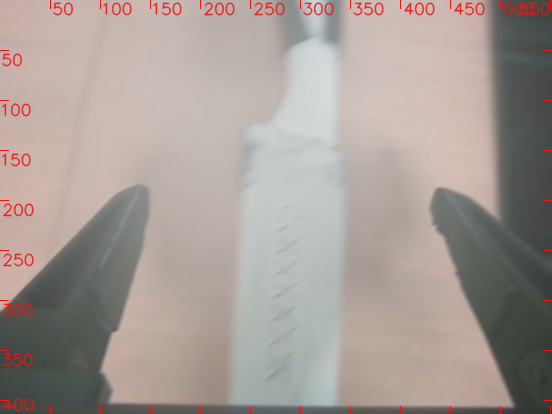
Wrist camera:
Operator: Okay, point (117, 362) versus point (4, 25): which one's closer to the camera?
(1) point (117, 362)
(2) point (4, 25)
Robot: (1)
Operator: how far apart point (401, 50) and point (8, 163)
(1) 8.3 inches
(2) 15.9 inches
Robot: (1)
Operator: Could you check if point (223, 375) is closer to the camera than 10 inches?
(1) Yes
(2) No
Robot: (1)
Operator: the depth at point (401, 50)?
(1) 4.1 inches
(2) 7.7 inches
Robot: (2)
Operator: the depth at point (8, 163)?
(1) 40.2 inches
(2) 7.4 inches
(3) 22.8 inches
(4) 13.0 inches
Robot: (2)
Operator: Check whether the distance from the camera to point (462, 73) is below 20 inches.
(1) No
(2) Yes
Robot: (2)
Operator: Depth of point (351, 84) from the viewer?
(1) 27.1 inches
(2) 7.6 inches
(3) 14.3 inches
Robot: (2)
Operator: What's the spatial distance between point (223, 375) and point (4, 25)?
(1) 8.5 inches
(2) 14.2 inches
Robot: (1)
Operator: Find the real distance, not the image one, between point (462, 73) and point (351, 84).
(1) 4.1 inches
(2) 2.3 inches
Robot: (2)
